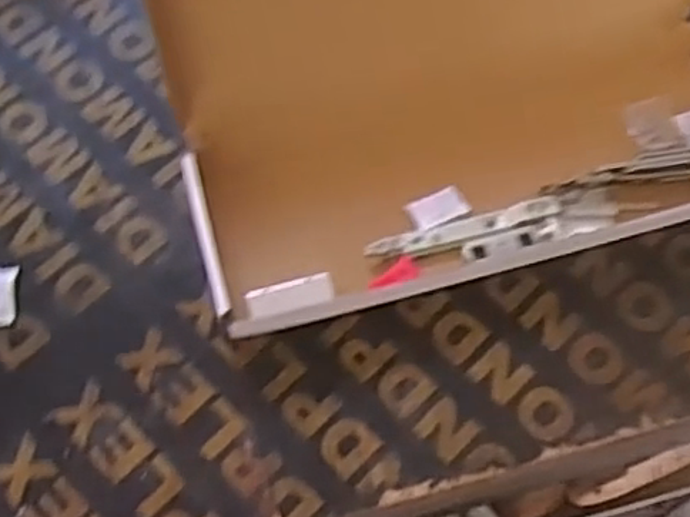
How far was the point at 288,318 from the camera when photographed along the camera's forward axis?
596 millimetres

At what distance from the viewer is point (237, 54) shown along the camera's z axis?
0.598 meters

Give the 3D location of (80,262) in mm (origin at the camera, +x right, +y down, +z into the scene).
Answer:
(-184, 3, 622)

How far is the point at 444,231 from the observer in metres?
0.627

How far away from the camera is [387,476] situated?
1.859 ft

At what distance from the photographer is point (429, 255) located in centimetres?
61.2

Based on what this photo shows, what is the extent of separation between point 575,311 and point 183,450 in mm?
280

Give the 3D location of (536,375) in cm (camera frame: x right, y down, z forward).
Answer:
(12.7, 7.8, 59.3)

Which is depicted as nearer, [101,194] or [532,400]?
[532,400]

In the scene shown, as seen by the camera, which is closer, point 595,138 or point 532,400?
point 532,400

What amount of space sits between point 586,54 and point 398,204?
17.9 centimetres

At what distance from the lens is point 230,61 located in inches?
23.52

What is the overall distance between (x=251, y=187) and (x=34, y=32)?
25.2 cm

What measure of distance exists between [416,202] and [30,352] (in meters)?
0.283

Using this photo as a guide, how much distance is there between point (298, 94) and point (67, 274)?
20.2 centimetres

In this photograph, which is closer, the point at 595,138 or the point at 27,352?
the point at 27,352

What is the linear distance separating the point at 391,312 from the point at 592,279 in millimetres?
143

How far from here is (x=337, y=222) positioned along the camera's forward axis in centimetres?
61.3

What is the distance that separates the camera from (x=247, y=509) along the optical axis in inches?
21.85

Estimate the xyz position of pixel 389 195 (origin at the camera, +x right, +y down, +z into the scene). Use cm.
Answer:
(3.1, -4.4, 62.7)

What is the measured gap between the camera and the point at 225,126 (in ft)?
1.977
